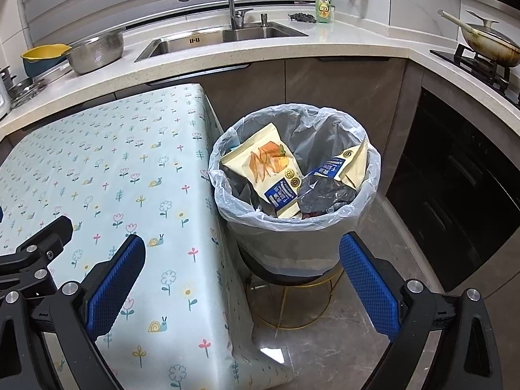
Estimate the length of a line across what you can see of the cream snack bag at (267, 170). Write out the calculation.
Actual size ≈ 14.0 cm
Endpoints: (245, 141), (298, 212)
Apparent size = sqrt((298 - 245)^2 + (212 - 141)^2) = 89 px
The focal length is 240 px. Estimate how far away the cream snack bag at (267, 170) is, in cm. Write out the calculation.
Distance = focal length * actual size / apparent size = 240 * 14.0 / 89 = 37.8 cm
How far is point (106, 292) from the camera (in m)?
0.066
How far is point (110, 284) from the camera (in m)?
0.070
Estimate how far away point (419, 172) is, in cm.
79.1
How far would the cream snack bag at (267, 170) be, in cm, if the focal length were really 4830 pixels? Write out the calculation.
Distance = focal length * actual size / apparent size = 4830 * 14.0 / 89 = 759.8 cm
